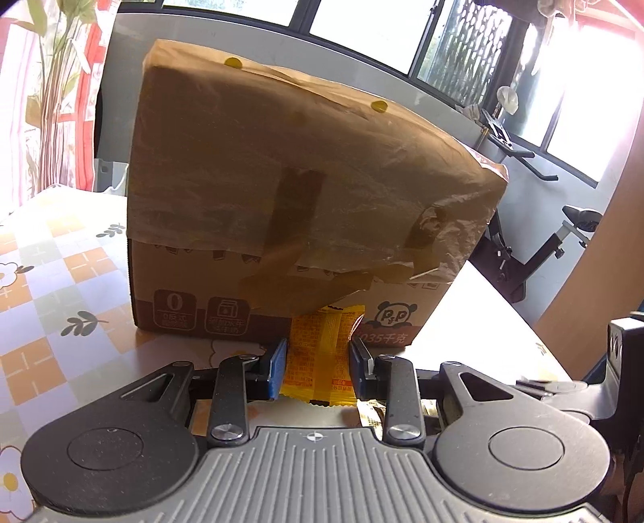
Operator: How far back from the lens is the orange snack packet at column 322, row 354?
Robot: about 0.149 m
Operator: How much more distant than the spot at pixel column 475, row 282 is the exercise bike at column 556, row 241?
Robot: about 0.513 m
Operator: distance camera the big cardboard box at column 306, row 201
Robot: about 0.194 m
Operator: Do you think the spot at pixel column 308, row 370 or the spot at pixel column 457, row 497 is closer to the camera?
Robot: the spot at pixel column 457, row 497
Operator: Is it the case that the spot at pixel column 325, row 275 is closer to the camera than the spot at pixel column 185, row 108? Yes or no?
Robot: no
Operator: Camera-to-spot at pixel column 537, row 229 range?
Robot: about 1.358 m
